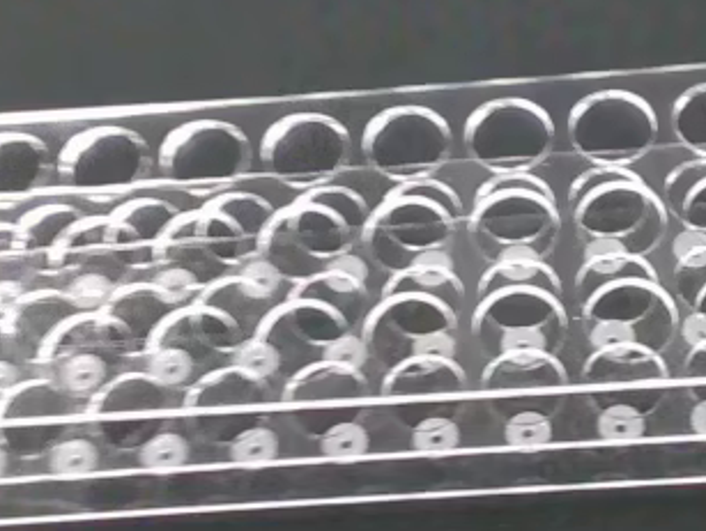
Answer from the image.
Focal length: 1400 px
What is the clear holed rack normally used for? It is normally used to hold test tubes upright.
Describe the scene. A clear plastic rack with rows of round holes fills most of the view. Its lower layers show through the transparent top, with small pale discs near the bottom. The background is plain dark grey.
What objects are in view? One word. Rack
From the camera, how far is the rack at pixel (x=359, y=320)? about 36.6cm
